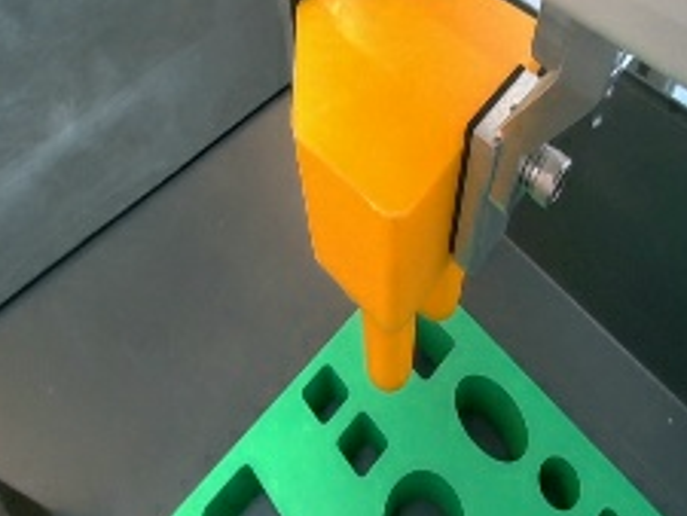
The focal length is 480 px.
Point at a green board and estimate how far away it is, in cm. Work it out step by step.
Location: (453, 502)
Edge pixels: (206, 480), (627, 480)
Span in pixels = 627 - 206 = 421 px
Physical span ≈ 28.0 cm
Depth = focal length · physical span / span in pixels = 480 · 28.0 / 421 = 31.9 cm
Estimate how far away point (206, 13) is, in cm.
53.1
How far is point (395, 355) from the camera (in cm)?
16.5
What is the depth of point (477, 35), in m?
0.13
